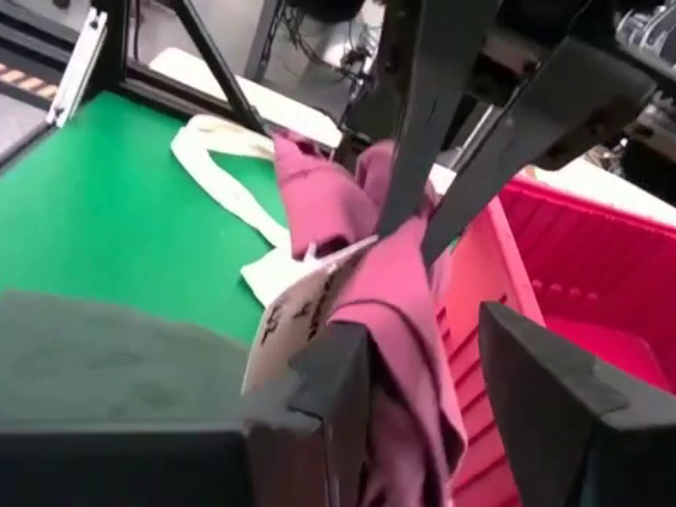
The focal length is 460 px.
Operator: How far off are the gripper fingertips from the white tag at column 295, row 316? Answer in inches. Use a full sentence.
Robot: Measured at the fingertips, my distance to the white tag at column 295, row 316 is 1.4 inches.
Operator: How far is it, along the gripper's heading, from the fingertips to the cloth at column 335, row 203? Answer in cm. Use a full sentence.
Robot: Ignoring sideways offset, the cloth at column 335, row 203 is ahead of the fingertips along the tool axis by 4.3 centimetres.
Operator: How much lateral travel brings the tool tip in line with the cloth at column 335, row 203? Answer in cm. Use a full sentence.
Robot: The TCP must translate sideways to align with the cloth at column 335, row 203, by 2.3 centimetres left.
